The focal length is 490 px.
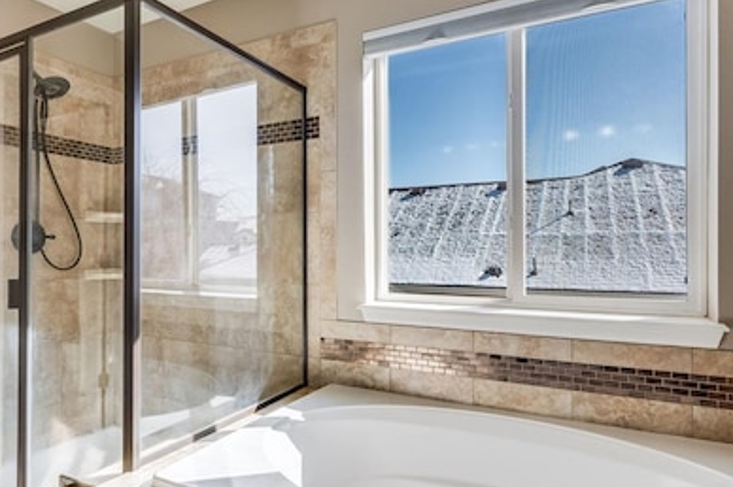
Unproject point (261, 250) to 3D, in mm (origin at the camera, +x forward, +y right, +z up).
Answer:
(2123, -477, -29)

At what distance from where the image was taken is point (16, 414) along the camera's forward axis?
5.58ft

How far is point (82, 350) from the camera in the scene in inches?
71.2

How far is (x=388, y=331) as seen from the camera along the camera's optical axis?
2106 mm

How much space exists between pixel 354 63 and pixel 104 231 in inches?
50.0

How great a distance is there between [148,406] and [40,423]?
603mm

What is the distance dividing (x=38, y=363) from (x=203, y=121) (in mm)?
1158

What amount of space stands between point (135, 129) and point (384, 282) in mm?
1234

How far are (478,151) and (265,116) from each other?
933 mm

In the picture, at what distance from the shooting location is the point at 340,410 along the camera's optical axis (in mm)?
1852

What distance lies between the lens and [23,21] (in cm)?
226

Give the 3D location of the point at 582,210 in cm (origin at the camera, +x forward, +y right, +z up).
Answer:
(195, 79, 12)

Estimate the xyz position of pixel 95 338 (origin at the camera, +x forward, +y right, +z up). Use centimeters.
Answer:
(174, -104, -36)

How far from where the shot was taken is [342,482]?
5.67 ft

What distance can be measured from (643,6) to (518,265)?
1020 mm

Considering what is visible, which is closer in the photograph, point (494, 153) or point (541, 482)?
point (541, 482)

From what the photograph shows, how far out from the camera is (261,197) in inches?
83.5

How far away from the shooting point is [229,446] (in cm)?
149

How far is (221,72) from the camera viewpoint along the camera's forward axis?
6.53ft

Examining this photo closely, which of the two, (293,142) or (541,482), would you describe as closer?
(541,482)
